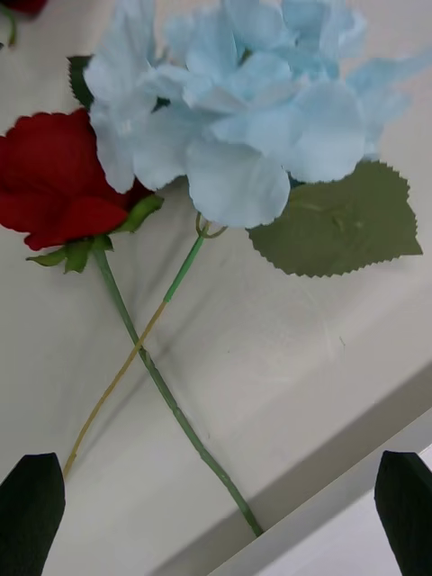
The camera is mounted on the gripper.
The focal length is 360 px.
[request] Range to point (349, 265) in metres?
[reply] around 0.221 meters
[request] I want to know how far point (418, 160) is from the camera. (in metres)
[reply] around 0.217 meters
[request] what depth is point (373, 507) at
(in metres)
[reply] around 0.221 meters
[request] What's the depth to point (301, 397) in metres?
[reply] around 0.226 meters
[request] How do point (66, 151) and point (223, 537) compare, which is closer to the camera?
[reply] point (66, 151)
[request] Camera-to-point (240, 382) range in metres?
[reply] around 0.227 meters
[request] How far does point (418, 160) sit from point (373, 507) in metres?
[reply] around 0.219 meters
